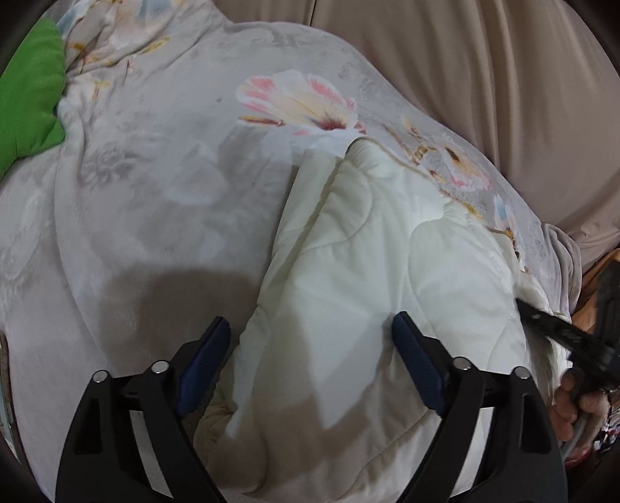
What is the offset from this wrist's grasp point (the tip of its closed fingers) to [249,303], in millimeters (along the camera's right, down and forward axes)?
(-36, -4, 10)

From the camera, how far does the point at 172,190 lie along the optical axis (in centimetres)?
15.9

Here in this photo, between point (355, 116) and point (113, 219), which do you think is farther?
point (355, 116)

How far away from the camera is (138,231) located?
0.13 metres

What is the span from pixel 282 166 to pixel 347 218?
123 millimetres

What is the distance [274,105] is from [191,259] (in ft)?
0.82

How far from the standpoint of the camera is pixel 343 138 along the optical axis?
297 mm

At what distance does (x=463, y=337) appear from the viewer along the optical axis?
11.3 centimetres

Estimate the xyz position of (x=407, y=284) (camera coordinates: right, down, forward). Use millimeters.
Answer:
(55, 18, 125)

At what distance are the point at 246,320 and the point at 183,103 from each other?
0.880 feet

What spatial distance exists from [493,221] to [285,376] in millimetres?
484

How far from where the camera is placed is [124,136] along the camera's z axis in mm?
166

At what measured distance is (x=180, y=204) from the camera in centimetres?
15.6

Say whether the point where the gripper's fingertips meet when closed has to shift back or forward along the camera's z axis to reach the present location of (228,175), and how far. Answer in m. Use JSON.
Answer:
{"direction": "forward", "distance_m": 0.059}

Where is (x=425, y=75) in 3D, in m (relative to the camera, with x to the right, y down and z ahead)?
(0.261, -0.400, 0.378)

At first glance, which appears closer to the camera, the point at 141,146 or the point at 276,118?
the point at 141,146

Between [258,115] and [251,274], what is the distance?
216 millimetres

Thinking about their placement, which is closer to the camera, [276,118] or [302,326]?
[302,326]

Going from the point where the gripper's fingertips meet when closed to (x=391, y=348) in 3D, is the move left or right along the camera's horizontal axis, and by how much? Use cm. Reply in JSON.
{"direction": "right", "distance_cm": 4.1}

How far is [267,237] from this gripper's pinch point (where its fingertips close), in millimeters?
69

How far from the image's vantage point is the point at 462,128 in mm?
452

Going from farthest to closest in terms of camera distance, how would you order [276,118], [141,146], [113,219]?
[276,118] → [141,146] → [113,219]

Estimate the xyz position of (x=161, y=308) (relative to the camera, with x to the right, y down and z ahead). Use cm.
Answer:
(-8.4, 3.2, 11.4)

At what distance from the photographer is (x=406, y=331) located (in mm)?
96

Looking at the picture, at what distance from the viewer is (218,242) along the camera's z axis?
0.504ft

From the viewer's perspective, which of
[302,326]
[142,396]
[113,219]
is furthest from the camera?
[113,219]

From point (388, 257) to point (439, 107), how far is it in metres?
0.54
